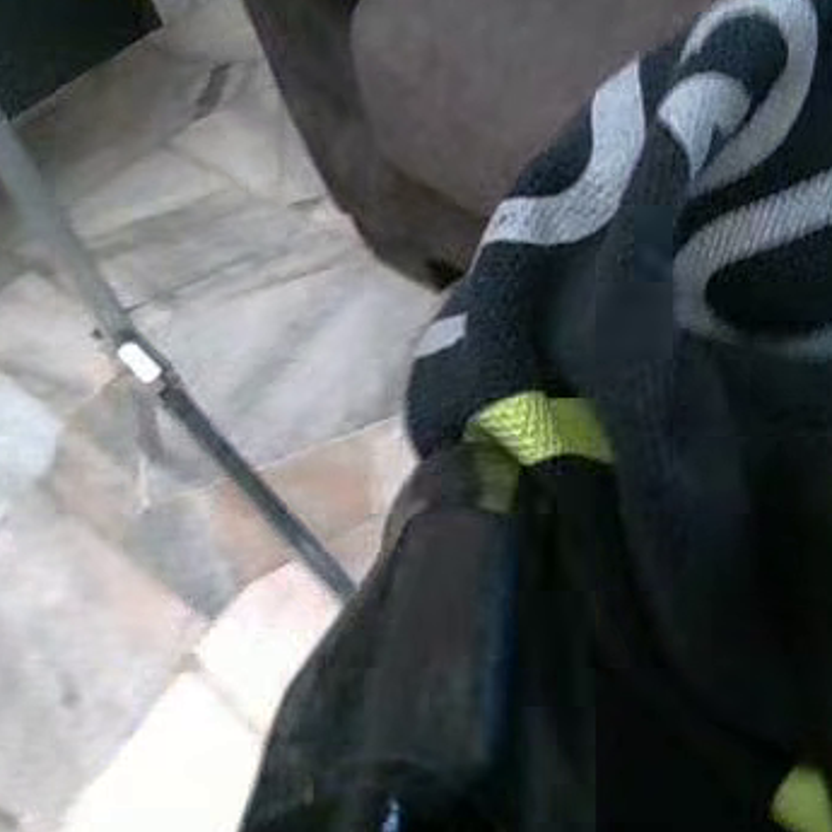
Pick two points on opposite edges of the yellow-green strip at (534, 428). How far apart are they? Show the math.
True size ≈ 1.2 cm
Edge pixels: (466, 431), (601, 426)
Size in pixels = √((601 − 466)² + (431 − 426)²) = 135 px
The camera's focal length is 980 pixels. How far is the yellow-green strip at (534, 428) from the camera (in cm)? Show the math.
Distance from the camera = focal length × true size / size in pixels = 980 × 1.2 / 135 = 8.7 cm
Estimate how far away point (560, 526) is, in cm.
8.2
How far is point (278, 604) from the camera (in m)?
0.98
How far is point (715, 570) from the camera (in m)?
0.09
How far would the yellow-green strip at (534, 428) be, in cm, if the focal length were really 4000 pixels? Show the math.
Distance from the camera = focal length × true size / size in pixels = 4000 × 1.2 / 135 = 35.6 cm
